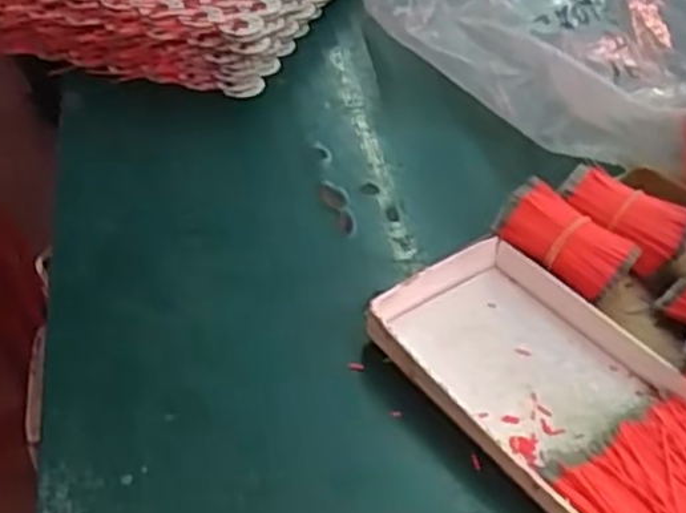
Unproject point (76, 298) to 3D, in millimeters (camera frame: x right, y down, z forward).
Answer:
(-135, 21, 425)

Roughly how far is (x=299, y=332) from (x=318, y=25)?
1.001 ft

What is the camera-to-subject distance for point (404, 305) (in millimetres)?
423

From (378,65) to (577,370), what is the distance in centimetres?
27.8

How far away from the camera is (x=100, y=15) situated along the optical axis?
22.10 inches

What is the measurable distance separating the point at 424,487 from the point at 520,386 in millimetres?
71

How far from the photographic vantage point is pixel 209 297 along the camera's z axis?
440 mm

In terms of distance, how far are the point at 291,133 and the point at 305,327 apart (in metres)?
0.17

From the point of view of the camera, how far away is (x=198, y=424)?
0.38 meters

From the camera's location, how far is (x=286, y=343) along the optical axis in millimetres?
419

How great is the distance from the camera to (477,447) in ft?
1.21

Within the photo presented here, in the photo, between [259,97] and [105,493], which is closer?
[105,493]

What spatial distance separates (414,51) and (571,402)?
282 millimetres

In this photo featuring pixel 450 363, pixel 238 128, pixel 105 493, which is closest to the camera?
pixel 105 493

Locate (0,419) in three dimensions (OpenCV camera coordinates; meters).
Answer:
(-0.460, 0.219, 1.122)

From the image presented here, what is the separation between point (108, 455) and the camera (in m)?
0.37

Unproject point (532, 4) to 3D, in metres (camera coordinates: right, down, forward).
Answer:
(0.137, -0.182, 0.613)

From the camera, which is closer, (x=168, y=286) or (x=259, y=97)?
(x=168, y=286)

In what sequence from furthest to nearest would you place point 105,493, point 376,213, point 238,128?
point 238,128 → point 376,213 → point 105,493

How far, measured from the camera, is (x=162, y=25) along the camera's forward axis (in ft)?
1.83

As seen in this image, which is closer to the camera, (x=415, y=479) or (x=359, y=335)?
(x=415, y=479)

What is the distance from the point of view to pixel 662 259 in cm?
43.6

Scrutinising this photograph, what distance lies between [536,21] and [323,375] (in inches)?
13.27
